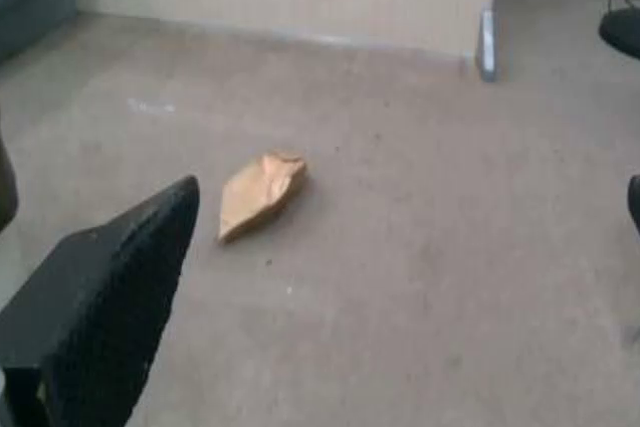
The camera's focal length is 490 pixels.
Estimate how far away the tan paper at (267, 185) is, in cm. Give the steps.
True size ≈ 16.1 cm
Endpoints: (220, 223), (302, 158)
Size in pixels = sqrt((302 - 220)^2 + (223 - 158)^2) = 105 px
Distance = focal length * true size / size in pixels = 490 * 16.1 / 105 = 75.1 cm
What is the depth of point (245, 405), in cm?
56.4
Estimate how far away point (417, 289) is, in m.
0.721
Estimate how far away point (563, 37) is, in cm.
164.0
